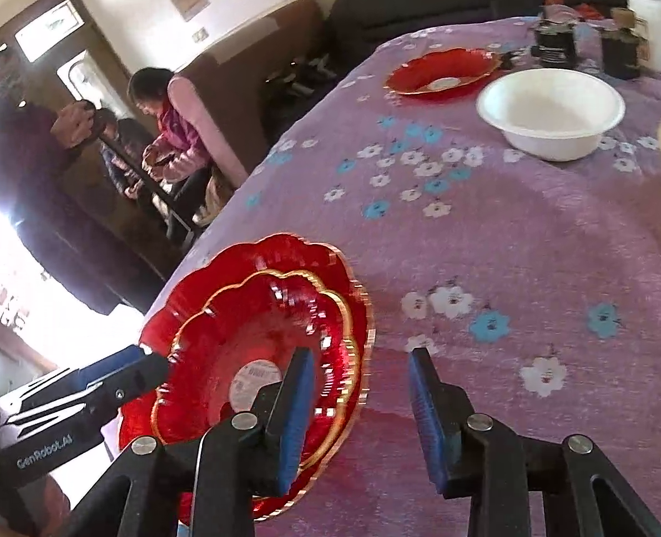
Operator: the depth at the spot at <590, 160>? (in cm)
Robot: 21.4
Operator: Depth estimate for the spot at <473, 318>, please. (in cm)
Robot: 19.1
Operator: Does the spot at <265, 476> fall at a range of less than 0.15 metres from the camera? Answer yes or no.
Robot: Yes
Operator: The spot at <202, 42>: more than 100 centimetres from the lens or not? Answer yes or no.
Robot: Yes
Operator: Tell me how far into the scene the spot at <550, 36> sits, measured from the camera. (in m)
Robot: 0.293
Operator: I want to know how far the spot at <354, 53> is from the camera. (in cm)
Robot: 144.7
